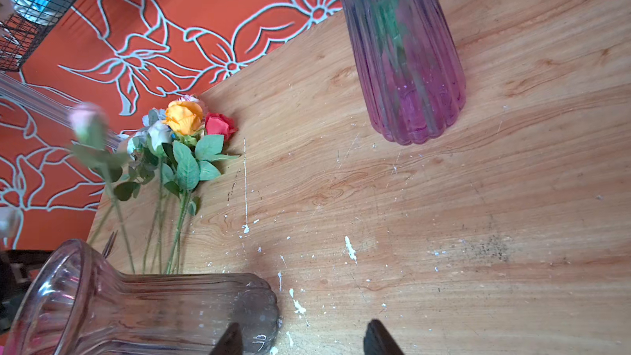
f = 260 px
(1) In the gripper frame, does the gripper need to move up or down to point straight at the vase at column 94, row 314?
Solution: Down
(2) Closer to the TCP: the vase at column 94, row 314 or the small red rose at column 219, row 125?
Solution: The vase
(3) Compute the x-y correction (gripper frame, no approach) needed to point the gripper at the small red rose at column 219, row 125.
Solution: 15.1 cm to the left, then 4.0 cm down
